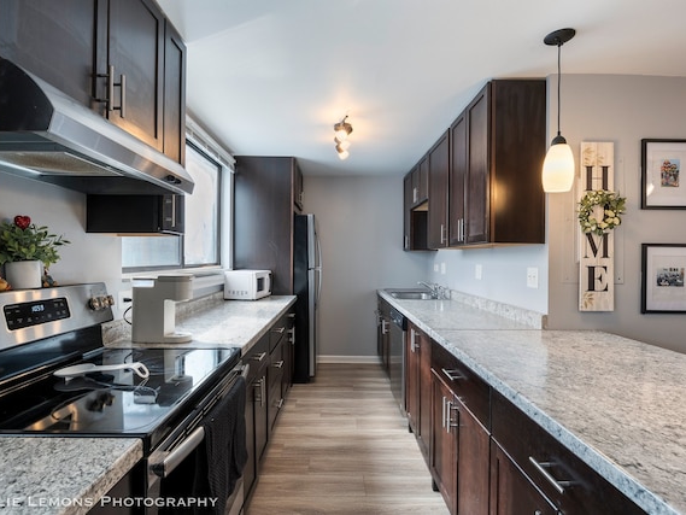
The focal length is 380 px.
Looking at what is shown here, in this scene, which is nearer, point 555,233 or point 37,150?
point 37,150

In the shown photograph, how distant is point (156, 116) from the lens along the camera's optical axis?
157 centimetres

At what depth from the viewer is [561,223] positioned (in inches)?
80.2

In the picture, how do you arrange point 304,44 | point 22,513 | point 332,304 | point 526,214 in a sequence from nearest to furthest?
point 22,513, point 304,44, point 526,214, point 332,304

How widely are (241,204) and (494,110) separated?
101 inches

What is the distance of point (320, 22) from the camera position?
5.26ft

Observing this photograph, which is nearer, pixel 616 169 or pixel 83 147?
pixel 83 147

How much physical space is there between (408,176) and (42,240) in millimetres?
3803

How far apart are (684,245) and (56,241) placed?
116 inches

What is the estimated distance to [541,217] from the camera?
2.08m

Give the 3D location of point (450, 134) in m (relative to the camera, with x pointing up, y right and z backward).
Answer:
(0.92, 0.80, -2.87)

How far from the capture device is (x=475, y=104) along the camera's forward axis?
2329 mm

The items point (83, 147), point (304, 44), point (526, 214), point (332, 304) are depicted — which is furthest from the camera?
point (332, 304)

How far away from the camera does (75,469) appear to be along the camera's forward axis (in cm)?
68

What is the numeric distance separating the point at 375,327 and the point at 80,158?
3988 millimetres

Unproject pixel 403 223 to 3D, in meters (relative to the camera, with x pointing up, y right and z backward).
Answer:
(0.42, 0.75, -4.75)

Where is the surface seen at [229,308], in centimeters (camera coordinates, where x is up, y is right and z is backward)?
(-39, -87, -290)

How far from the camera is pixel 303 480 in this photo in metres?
2.19

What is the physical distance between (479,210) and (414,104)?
0.82 m

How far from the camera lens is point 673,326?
2.05 metres

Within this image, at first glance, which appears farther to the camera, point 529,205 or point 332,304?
point 332,304

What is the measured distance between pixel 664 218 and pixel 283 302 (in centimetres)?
258

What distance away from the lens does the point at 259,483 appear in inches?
85.2
